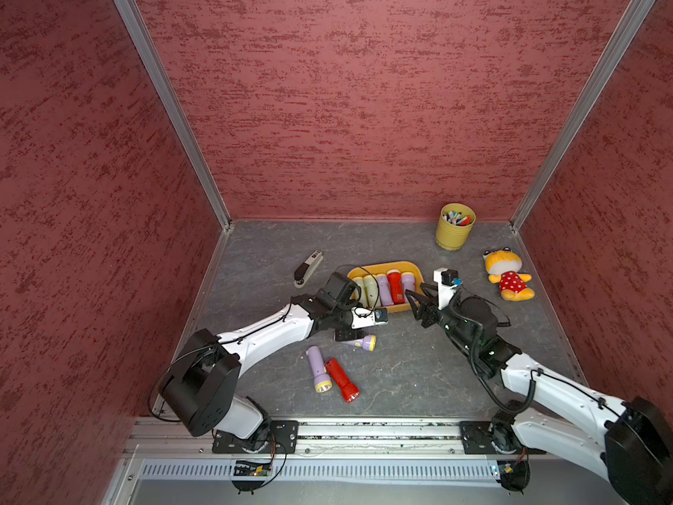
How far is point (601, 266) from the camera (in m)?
0.85
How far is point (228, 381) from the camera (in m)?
0.43
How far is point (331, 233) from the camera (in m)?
1.20
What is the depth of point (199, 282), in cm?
109.6
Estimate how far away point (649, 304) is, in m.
0.70
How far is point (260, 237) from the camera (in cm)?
118.2
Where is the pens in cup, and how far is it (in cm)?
(457, 219), 109.9 cm
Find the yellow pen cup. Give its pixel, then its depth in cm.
(454, 227), 103.4 cm
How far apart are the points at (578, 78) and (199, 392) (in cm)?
115.8
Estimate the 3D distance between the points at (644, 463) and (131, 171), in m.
1.11
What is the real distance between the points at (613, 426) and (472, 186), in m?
0.86
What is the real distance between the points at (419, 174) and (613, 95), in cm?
55.7
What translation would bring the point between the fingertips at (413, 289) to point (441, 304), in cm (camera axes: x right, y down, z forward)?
5.3, 2.6, -7.8
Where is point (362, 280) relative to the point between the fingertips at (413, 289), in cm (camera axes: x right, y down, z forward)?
-13.0, -0.3, 19.9
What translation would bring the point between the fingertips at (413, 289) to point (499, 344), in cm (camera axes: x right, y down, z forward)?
15.1, 9.4, -16.4
